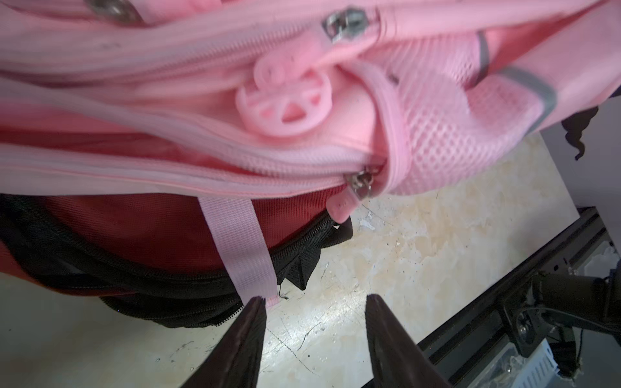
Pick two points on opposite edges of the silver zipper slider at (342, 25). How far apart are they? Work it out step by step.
Real size ≈ 1.6 cm
Edge pixels: (325, 31), (367, 18)
Size in pixels = sqrt((367 - 325)^2 + (31 - 18)^2) = 44 px
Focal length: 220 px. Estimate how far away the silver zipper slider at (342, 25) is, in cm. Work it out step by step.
Depth = focal length * real size / size in pixels = 220 * 1.6 / 44 = 8.0 cm
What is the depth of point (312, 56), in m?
0.078
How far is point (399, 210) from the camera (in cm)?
28.3
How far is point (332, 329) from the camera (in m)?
0.216
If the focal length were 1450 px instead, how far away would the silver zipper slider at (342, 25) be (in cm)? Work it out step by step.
Depth = focal length * real size / size in pixels = 1450 * 1.6 / 44 = 52.7 cm
